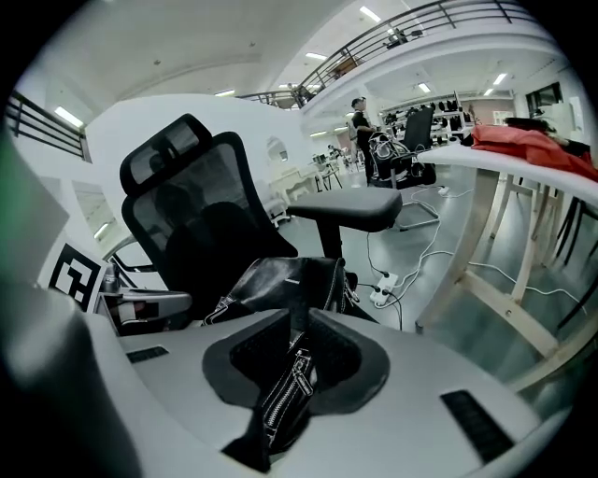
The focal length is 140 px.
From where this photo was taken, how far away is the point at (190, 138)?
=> The point at (190, 138) has a depth from the camera of 33 cm.
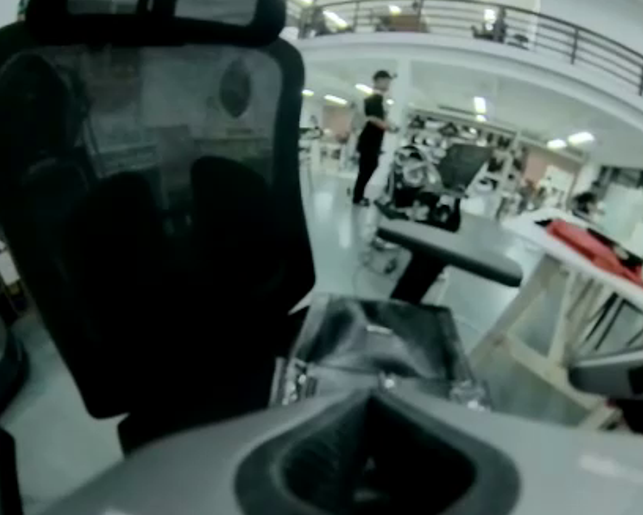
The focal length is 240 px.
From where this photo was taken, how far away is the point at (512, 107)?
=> The point at (512, 107) has a depth from the camera of 292 cm.
